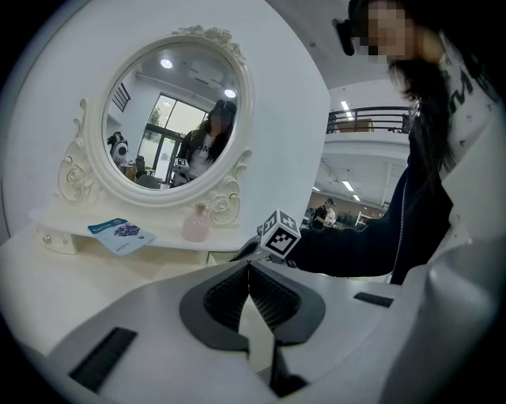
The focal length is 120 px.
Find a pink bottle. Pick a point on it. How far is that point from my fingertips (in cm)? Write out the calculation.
Where the fingertips would meet: at (259, 255), depth ≈ 11.0 cm
Pink bottle: at (195, 226), depth ≈ 31.2 cm
Ahead = object depth - fingertip depth = 31.2 - 11.0 = 20.2 cm
Right of the fingertips ≈ -16.4 cm
Down from the fingertips ≈ 1.9 cm
Total distance = sqrt(ahead^2 + right^2 + down^2) = sqrt(20.2^2 + (-16.4)^2 + 1.9^2) = 26.1 cm
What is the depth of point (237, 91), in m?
0.353
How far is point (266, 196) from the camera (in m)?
0.566
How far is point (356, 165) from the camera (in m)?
2.463
